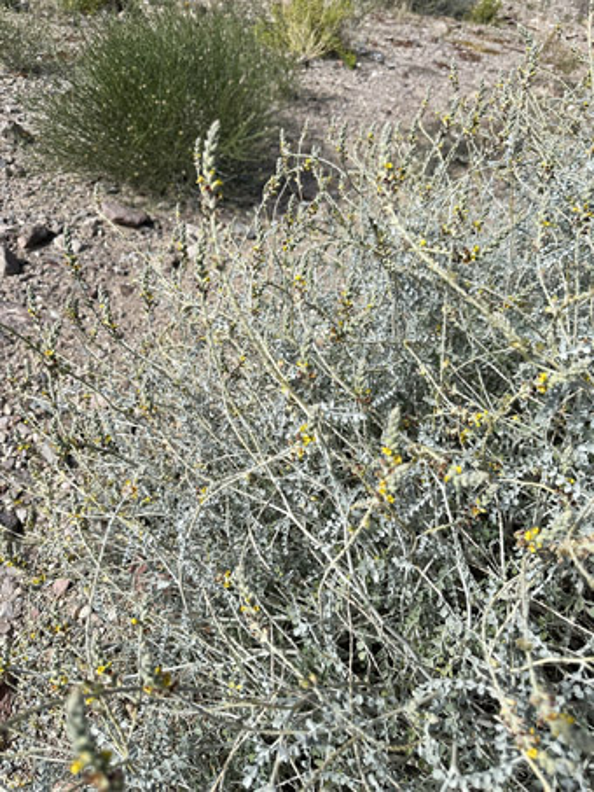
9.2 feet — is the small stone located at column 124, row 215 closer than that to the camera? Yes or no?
Yes.
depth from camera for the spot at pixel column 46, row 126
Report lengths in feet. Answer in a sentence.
The spot at pixel column 46, row 126 is at a depth of 7.6 feet.
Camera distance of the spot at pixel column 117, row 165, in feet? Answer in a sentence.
From the viewpoint of this photo, the spot at pixel column 117, row 165 is 7.4 feet away.
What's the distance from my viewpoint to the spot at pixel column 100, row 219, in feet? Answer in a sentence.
From where the picture was taken, the spot at pixel column 100, row 219 is about 7.2 feet away.
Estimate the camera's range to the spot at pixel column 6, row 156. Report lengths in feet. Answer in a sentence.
The distance between the lens and the spot at pixel column 6, row 156 is 7.6 feet.
